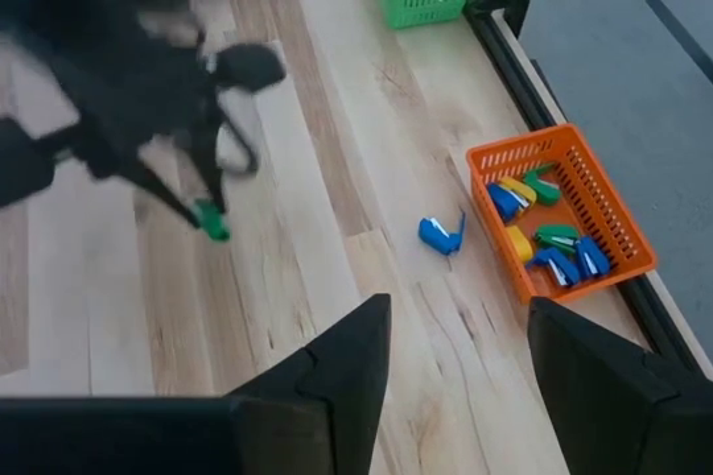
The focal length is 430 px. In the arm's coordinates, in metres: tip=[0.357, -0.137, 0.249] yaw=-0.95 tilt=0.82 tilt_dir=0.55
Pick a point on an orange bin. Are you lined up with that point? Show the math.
Orange bin: pixel (598, 211)
Going straight down, the gripper lands at: (409, 405)
Gap right in the image ≈ 0.169 m
Gap up in the image ≈ 0.163 m
Image right, in the arm's axes = (cos(yaw), sin(yaw)) = (cos(-0.95), sin(-0.95)) = (0.582, -0.813)
Image up, in the arm's axes = (-sin(yaw), cos(yaw)) = (0.813, 0.582)
Move = gap right × image right + gap up × image up = 0.169 × (0.582, -0.813) + 0.163 × (0.813, 0.582) = (0.231, -0.043) m
Target = tip + move = (0.357, -0.137) + (0.231, -0.043) = (0.588, -0.180) m
Distance to move = √(0.231² + (-0.043)²) = 0.235 m
Lined up (within 0.02 m)? 0.235 ≥ 0.02, so no
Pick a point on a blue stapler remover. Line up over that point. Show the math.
Blue stapler remover: pixel (444, 235)
Going straight down, the gripper lands at: (409, 405)
Gap right in the image ≈ 0.029 m
Gap up in the image ≈ 0.143 m
Image right, in the arm's axes = (cos(yaw), sin(yaw)) = (cos(-0.95), sin(-0.95)) = (0.582, -0.813)
Image up, in the arm's axes = (-sin(yaw), cos(yaw)) = (0.813, 0.582)
Move = gap right × image right + gap up × image up = 0.029 × (0.582, -0.813) + 0.143 × (0.813, 0.582) = (0.133, 0.060) m
Target = tip + move = (0.357, -0.137) + (0.133, 0.060) = (0.490, -0.077) m
Distance to move = √(0.133² + 0.060²) = 0.146 m
Lined up before moving (within 0.02 m)? 0.146 ≥ 0.02, so no
